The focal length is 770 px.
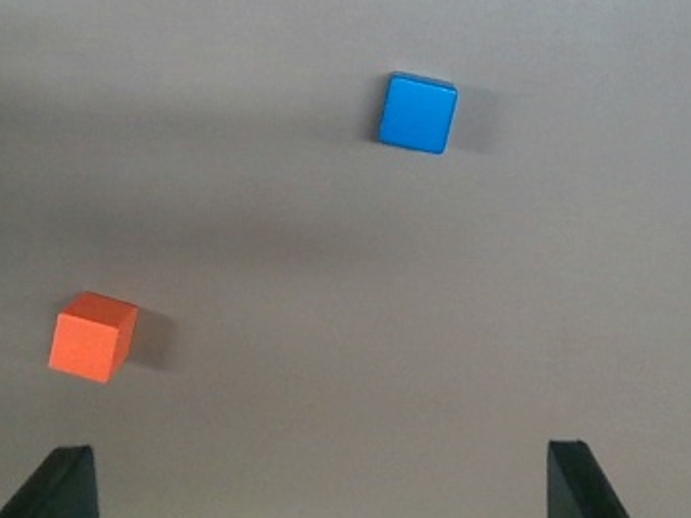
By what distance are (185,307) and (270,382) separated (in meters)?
0.10

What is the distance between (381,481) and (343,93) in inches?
13.52

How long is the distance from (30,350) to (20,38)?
0.27 metres

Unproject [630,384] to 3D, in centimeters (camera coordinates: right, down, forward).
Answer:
(24.1, 10.5, 65.1)

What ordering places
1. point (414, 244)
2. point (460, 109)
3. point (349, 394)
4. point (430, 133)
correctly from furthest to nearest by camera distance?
point (349, 394) > point (414, 244) > point (460, 109) > point (430, 133)

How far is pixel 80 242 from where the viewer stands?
652 mm

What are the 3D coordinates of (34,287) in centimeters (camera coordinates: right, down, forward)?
(-26.5, 2.3, 66.8)

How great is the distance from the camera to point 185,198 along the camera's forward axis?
63.2 cm

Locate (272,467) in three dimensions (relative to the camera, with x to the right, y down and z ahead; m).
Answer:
(-0.064, 0.183, 0.704)

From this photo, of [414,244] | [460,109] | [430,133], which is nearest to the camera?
[430,133]

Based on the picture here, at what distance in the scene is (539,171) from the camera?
0.60 metres

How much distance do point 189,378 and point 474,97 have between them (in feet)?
1.12

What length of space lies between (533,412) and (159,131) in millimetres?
392

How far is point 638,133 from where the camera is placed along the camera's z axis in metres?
0.58

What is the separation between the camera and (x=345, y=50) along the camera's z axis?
0.58 metres

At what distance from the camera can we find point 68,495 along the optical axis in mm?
143

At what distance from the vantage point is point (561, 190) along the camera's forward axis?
60.4cm

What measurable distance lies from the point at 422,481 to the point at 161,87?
0.41m

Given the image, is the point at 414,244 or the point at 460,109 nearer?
the point at 460,109

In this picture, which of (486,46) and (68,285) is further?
(68,285)

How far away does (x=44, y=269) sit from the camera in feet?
2.17

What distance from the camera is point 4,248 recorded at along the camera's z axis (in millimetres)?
659

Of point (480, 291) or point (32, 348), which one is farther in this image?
point (32, 348)
